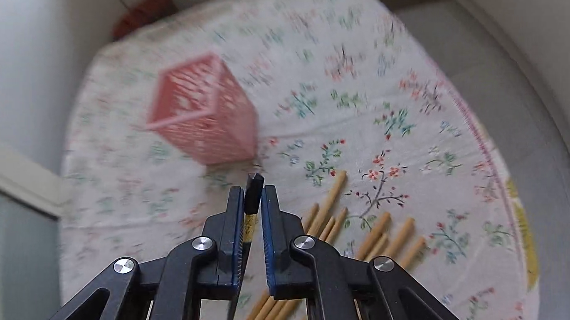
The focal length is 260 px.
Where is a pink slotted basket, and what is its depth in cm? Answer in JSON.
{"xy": [209, 118], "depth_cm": 21.5}
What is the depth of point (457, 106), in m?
0.20
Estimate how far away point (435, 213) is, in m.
0.17
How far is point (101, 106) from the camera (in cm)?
45.0
